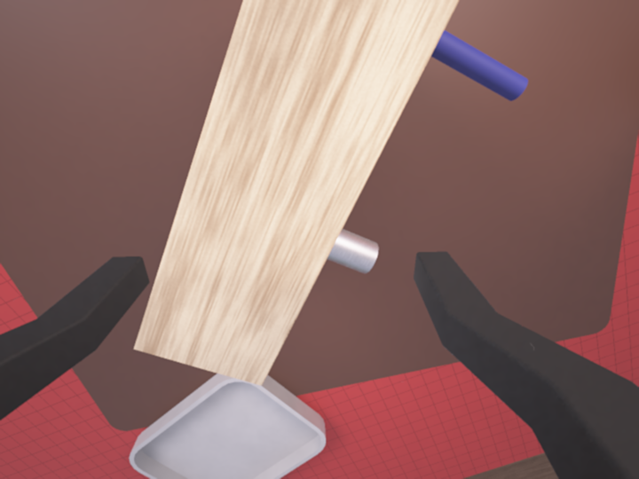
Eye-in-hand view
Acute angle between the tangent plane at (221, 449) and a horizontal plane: 0°
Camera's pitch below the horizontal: 66°
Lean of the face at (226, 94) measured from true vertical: 90°
